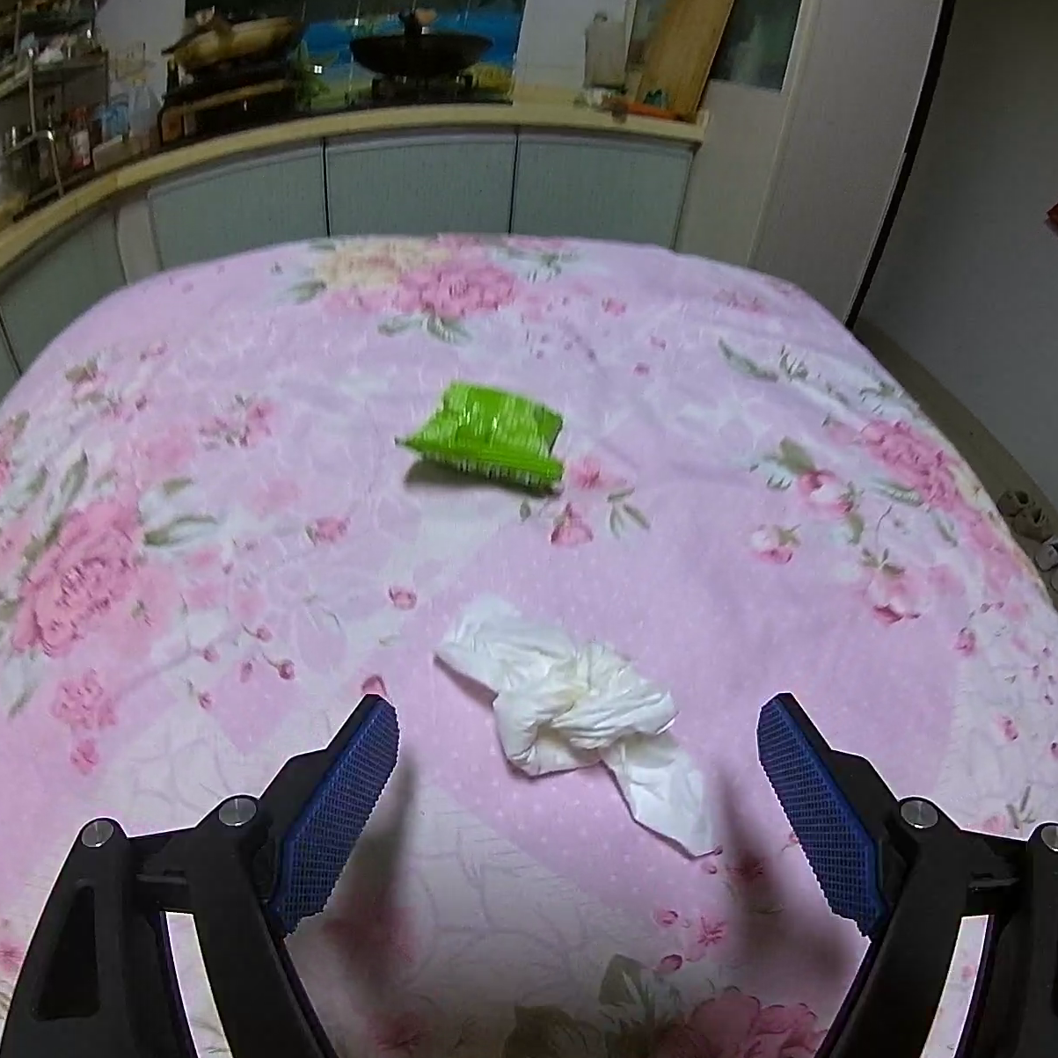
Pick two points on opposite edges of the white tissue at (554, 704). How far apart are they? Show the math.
Real size ~ 8.4 cm
Edge pixels: (438, 647), (701, 776)
Size in the image = sqrt((701 - 438)**2 + (776 - 647)**2) = 293 px
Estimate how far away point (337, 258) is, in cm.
32.4
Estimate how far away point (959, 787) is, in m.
0.142
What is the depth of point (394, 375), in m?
0.246
